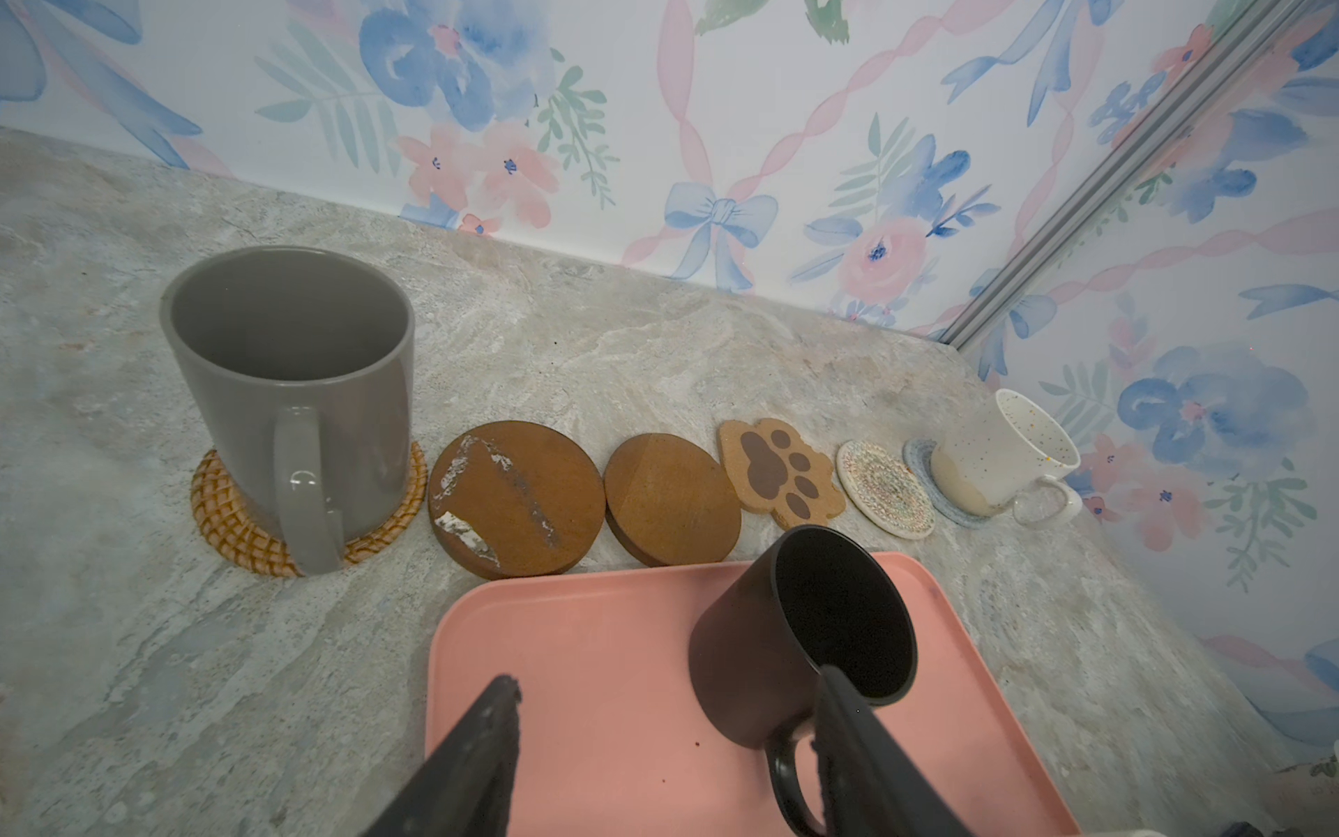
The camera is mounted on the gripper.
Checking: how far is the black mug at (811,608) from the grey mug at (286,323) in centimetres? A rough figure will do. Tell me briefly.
Close to 31 centimeters.
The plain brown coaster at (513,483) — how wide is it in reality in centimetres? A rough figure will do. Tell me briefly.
11 centimeters, roughly.
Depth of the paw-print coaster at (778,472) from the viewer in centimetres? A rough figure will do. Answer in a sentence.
Its depth is about 41 centimeters.
